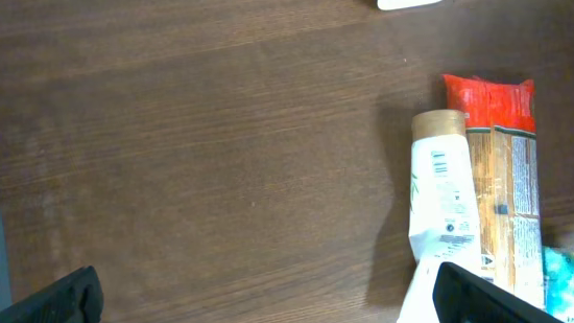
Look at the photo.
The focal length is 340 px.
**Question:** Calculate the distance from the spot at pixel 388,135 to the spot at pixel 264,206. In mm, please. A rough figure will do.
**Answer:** 152

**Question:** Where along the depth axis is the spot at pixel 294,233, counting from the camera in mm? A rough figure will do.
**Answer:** 341

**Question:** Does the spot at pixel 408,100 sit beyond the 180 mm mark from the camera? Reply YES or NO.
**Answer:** YES

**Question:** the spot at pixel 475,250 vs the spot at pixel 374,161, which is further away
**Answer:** spot at pixel 374,161

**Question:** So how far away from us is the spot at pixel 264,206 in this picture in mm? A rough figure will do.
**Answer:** 344

